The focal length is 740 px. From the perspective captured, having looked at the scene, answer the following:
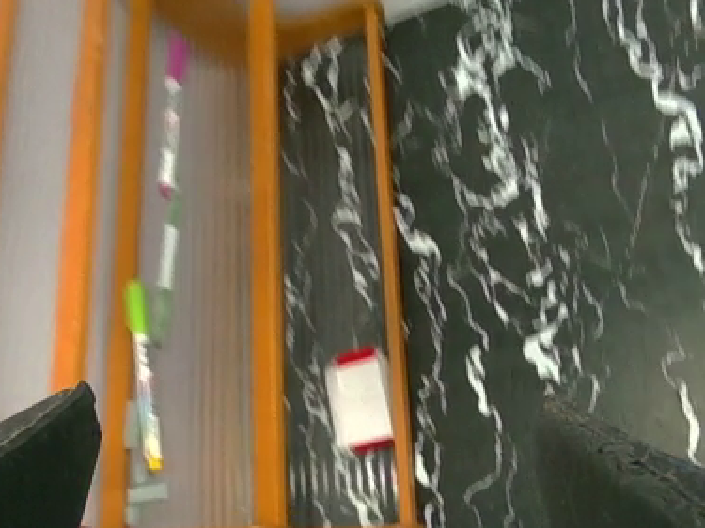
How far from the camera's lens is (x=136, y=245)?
0.563 meters

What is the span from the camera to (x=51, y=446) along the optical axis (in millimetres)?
120

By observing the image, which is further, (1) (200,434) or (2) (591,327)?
(2) (591,327)

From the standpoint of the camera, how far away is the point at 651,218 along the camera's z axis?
56.6 centimetres

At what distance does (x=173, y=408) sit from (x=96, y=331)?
0.084 meters

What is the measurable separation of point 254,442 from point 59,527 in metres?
0.354

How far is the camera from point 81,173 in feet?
1.341

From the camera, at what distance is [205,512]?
47.9 centimetres

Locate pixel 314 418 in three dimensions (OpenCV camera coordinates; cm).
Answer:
(-3.2, 13.1, 62.2)

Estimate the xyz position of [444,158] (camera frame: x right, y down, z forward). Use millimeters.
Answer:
(79, -90, 650)

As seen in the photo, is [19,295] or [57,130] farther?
[57,130]

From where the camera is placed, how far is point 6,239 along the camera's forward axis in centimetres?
44.9

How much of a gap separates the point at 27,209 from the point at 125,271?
101 millimetres

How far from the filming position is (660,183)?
0.571 meters

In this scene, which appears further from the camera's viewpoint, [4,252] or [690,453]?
[690,453]

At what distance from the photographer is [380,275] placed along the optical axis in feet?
2.093

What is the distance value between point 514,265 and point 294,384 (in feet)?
0.696

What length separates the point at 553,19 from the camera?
648mm

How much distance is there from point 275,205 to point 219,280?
67 mm

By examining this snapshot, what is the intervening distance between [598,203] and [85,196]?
0.384 metres

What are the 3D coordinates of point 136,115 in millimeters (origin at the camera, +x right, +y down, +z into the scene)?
(-178, -122, 606)

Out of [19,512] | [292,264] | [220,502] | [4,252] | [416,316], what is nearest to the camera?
[19,512]

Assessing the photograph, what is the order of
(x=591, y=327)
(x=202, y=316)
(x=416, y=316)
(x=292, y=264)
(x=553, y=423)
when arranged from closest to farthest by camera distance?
(x=553, y=423), (x=202, y=316), (x=591, y=327), (x=416, y=316), (x=292, y=264)
